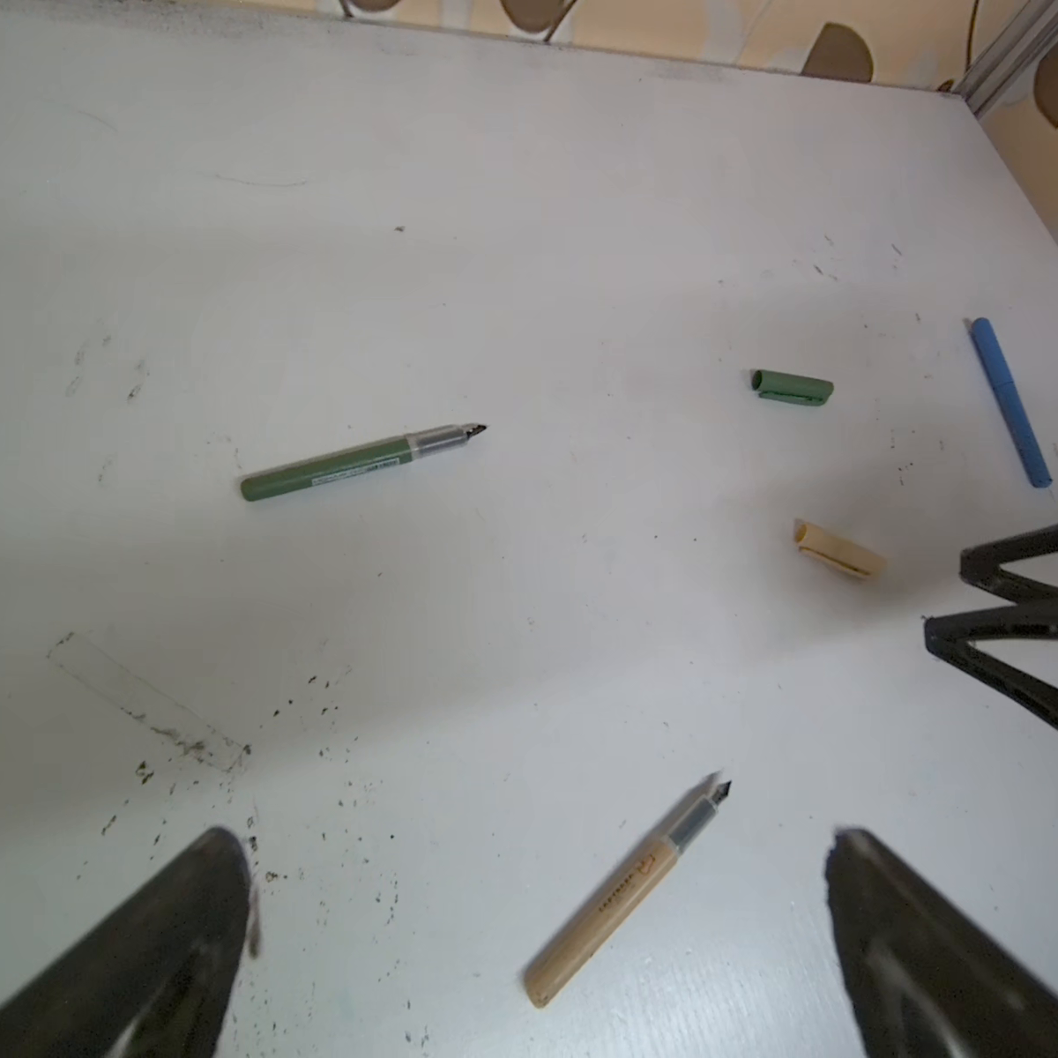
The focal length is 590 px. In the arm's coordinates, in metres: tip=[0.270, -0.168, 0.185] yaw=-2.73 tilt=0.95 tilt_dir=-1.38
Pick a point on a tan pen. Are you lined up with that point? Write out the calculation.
Tan pen: pixel (624, 893)
Where the gripper would land, going straight down: (413, 849)
Gap right in the image ≈ 0.090 m
Gap up in the image ≈ -0.017 m
Image right, in the arm's axes = (cos(yaw), sin(yaw)) = (cos(-2.73), sin(-2.73)) = (-0.916, -0.400)
Image up, in the arm's axes = (-sin(yaw), cos(yaw)) = (0.400, -0.916)
Move = gap right × image right + gap up × image up = 0.090 × (-0.916, -0.400) + (-0.017) × (0.400, -0.916) = (-0.089, -0.020) m
Target = tip + move = (0.270, -0.168) + (-0.089, -0.020) = (0.181, -0.188) m
Length of the move = √((-0.089)² + (-0.020)²) = 0.091 m
Lined up (within 0.02 m)? 0.091 ≥ 0.02, so no
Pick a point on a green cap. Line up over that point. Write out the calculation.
Green cap: pixel (791, 384)
Where the gripper would land, going straight down: (413, 849)
Gap right in the image ≈ 0.222 m
Gap up in the image ≈ 0.252 m
Image right, in the arm's axes = (cos(yaw), sin(yaw)) = (cos(-2.73), sin(-2.73)) = (-0.916, -0.400)
Image up, in the arm's axes = (-sin(yaw), cos(yaw)) = (0.400, -0.916)
Move = gap right × image right + gap up × image up = 0.222 × (-0.916, -0.400) + 0.252 × (0.400, -0.916) = (-0.103, -0.320) m
Target = tip + move = (0.270, -0.168) + (-0.103, -0.320) = (0.167, -0.488) m
Length of the move = √((-0.103)² + (-0.320)²) = 0.336 m
Lined up before moving (within 0.02 m)? 0.336 ≥ 0.02, so no
